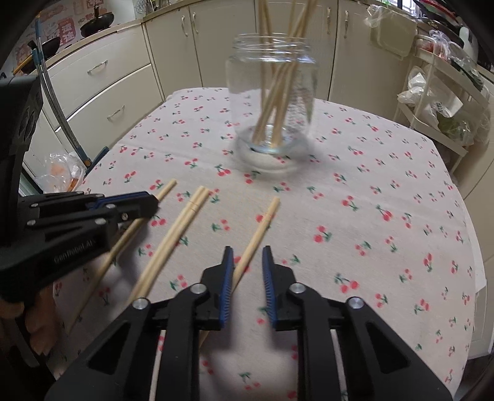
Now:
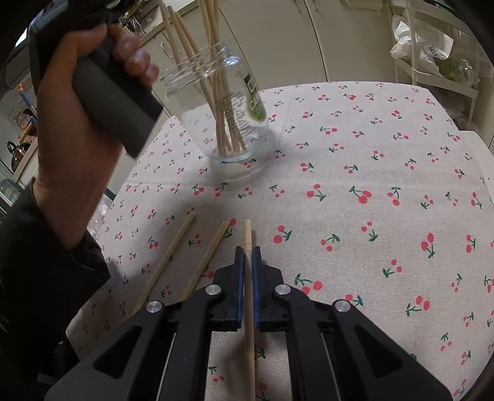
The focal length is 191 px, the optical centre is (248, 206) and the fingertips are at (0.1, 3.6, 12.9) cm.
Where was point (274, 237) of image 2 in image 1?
[314, 236]
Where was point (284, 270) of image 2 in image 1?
[324, 269]
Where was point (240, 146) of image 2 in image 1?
[277, 141]
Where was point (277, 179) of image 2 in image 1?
[314, 182]
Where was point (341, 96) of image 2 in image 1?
[365, 124]
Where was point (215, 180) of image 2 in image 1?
[245, 166]
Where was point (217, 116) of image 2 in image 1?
[266, 105]
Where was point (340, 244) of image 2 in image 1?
[370, 250]
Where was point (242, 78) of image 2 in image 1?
[310, 79]
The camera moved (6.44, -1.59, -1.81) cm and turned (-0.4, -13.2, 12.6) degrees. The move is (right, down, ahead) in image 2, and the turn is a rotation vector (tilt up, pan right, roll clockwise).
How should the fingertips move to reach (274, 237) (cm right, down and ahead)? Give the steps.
In image 1: (314, 236)
Lens distortion: small
Without the rotation = (314, 236) rotated by (0.4, 13.2, -12.6) degrees = (374, 216)
Disparity in x = 374 − 274 = 100 px
Pixels from centre = 374 − 248 = 126 px
Depth = (focal length × move right − pixels from centre × move ahead) / disparity = (191 × 6.44 − 126 × (-1.81)) / 100 = (1230.04 − (-228.06)) / 100 = 1458.1 / 100 = 14.6 cm
Right of the camera = (x − centre x) × depth / focal length = (274 − 248) × 14.6 / 191 = 2.0 cm
Down from the camera = (y − centre y) × depth / focal length = (237 − 206) × 14.6 / 191 = 2.4 cm
From the fingertips = (right, down, depth) − fingertips = (2.0, 2.4, 14.6) − (0.1, 3.6, 12.9) = (1.9, -1.2, 1.7) cm
Between the fingers? no
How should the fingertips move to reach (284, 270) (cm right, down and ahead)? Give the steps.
In image 1: (324, 269)
Lens distortion: too large to triangulate
Estimated depth ≈ 12.3 cm
Right of the camera ≈ 2.4 cm
Down from the camera ≈ 4.4 cm
From the fingertips = (right, down, depth) − fingertips = (2.4, 4.4, 12.3) − (0.1, 3.6, 12.9) = (2.3, 0.8, -0.6) cm
Between the fingers? maybe
